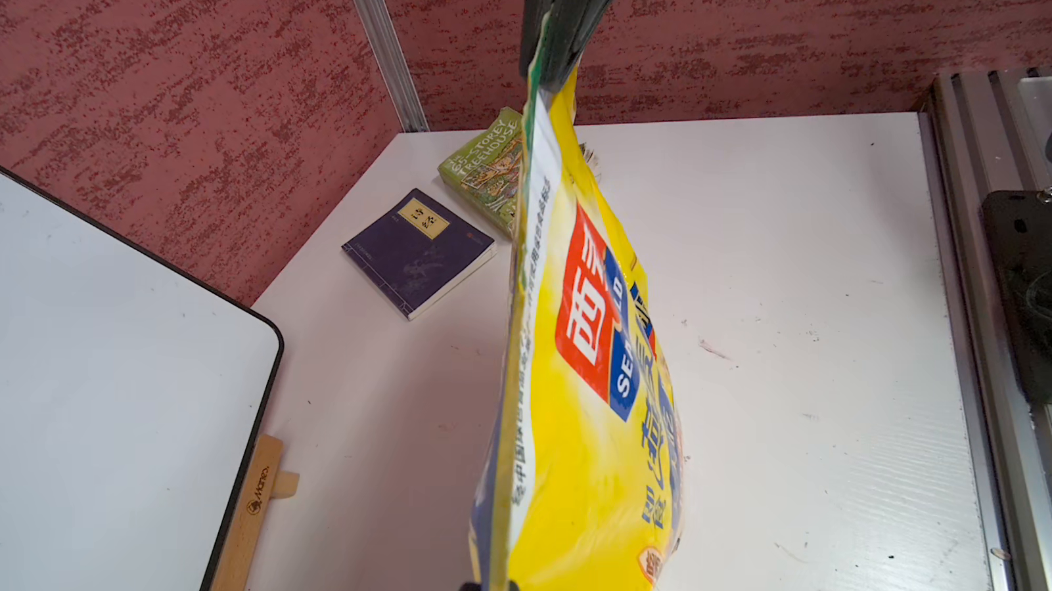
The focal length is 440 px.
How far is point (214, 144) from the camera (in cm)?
53.1
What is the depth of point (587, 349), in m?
0.148
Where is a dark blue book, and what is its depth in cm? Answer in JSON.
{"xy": [420, 249], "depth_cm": 54.6}
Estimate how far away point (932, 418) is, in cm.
30.2
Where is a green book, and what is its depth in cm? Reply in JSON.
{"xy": [481, 169], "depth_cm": 58.4}
